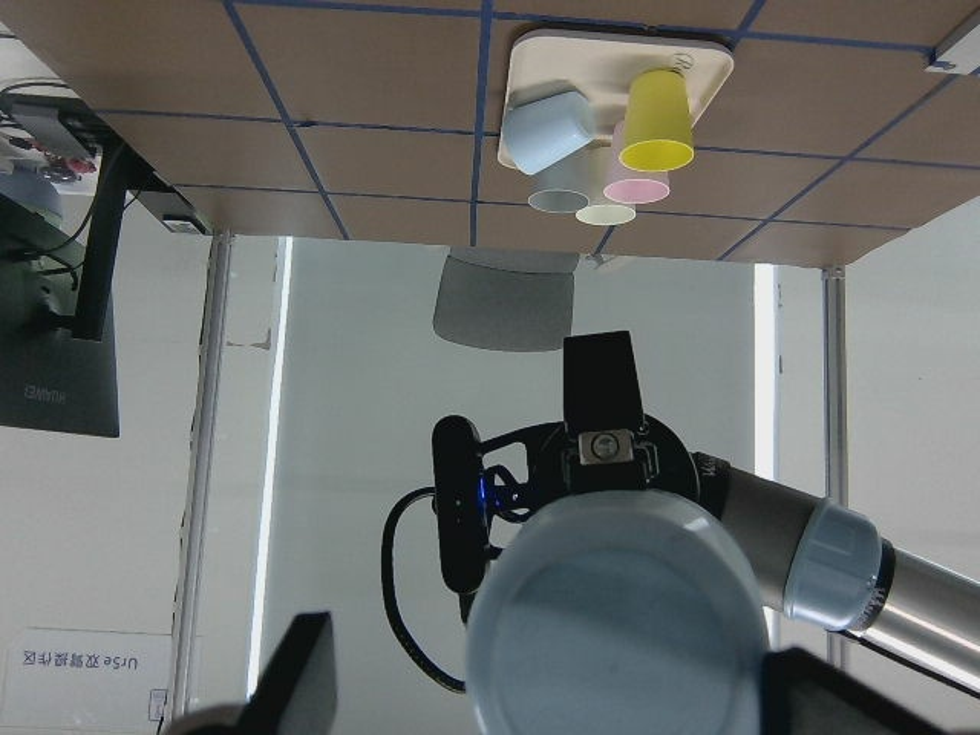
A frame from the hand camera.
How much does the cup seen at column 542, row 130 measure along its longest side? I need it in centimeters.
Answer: 10.1cm
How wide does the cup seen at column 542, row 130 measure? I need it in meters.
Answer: 0.066m
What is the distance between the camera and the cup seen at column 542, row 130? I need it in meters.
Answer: 0.784m
